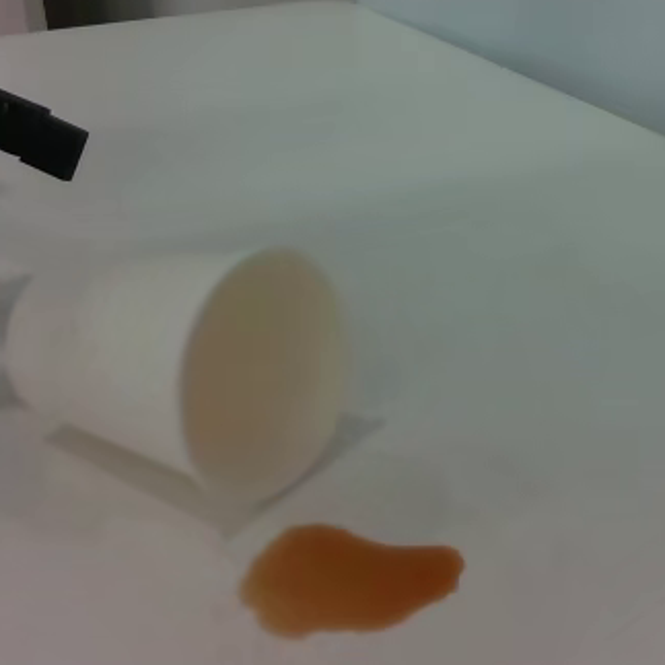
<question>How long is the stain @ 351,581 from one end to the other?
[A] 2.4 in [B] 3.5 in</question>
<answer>A</answer>
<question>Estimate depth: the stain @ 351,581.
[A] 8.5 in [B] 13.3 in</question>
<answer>B</answer>
